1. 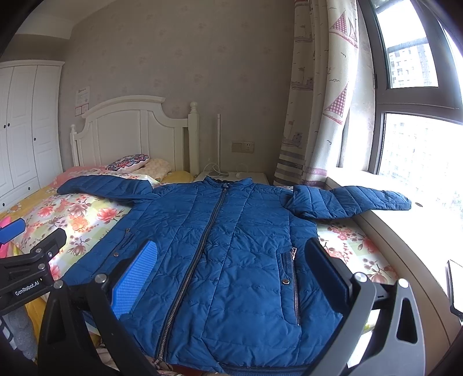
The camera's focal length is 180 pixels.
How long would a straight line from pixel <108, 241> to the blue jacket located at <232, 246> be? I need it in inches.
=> 11.8 inches
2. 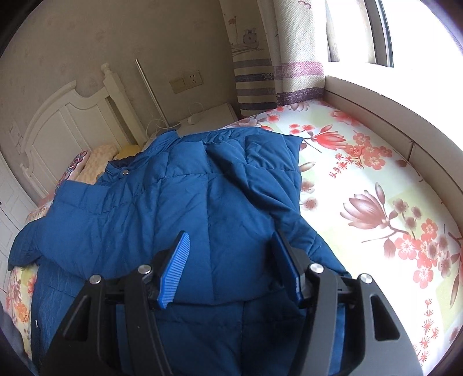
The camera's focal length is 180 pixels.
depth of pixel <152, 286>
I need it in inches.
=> 2.8 inches
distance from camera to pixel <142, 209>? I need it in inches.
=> 6.9 inches
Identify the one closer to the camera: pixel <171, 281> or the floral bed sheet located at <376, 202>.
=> Pixel <171, 281>
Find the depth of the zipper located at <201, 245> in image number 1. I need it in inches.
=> 14.1 inches
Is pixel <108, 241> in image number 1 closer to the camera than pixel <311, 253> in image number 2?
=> No
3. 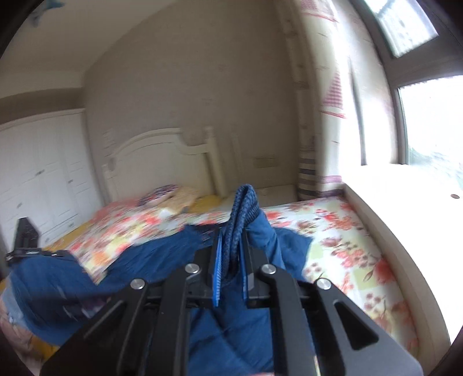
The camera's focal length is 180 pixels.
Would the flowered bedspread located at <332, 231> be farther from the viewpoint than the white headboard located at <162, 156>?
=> No
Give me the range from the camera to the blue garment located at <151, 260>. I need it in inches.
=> 17.1 inches
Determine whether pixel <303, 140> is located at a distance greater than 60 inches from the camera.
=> No
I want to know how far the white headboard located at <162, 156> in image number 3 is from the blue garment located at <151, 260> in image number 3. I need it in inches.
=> 50.2 inches
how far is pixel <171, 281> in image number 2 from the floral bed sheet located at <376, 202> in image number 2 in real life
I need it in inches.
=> 7.5 inches
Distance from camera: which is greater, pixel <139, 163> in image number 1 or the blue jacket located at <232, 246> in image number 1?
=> Pixel <139, 163> in image number 1
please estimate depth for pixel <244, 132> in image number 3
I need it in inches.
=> 51.4 inches
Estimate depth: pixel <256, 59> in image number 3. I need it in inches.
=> 42.4 inches
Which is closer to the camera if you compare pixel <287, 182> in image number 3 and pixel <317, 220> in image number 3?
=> Pixel <317, 220> in image number 3
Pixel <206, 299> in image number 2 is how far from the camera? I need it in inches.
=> 4.1 inches
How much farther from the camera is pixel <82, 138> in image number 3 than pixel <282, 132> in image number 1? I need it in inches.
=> 18.5 inches
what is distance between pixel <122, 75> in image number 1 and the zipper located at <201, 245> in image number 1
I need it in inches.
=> 67.9 inches
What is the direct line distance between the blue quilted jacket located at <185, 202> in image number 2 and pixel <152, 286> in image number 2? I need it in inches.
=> 4.0 inches
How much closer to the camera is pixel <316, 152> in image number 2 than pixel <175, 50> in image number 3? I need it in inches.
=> 39.4 inches
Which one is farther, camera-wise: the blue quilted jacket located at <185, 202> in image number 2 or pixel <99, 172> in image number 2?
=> Pixel <99, 172> in image number 2
